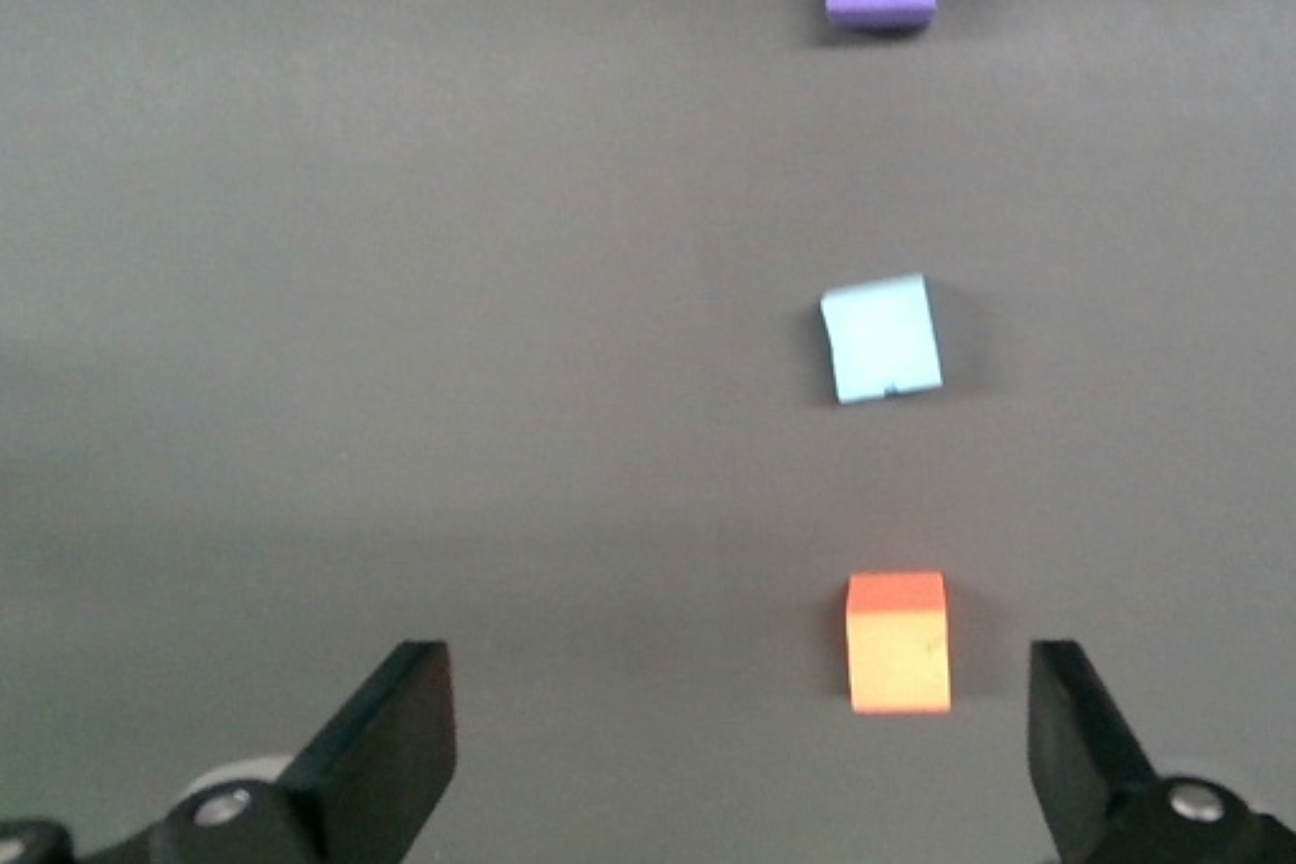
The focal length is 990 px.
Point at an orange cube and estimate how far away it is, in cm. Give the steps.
Position in the image: (895, 606)
Edges: (898, 573), (898, 712)
Size in pixels = 712 - 573 = 139 px
Actual size ≈ 8.6 cm
Distance from the camera = focal length · actual size / size in pixels = 990 · 8.6 / 139 = 61.3 cm
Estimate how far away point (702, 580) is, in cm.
66.8
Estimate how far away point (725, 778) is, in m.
0.685
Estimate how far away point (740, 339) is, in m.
0.645
